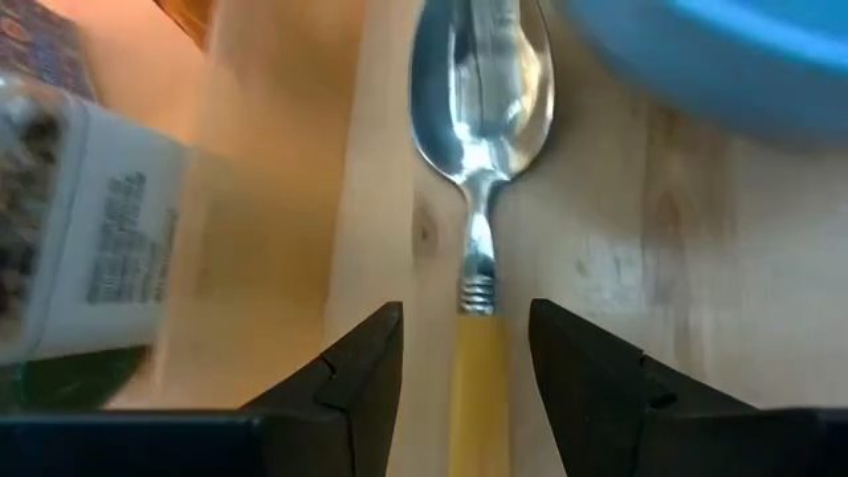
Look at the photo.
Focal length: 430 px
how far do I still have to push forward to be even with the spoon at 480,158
2.2 cm
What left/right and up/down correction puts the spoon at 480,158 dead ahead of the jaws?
right 0.4 cm, up 3.7 cm
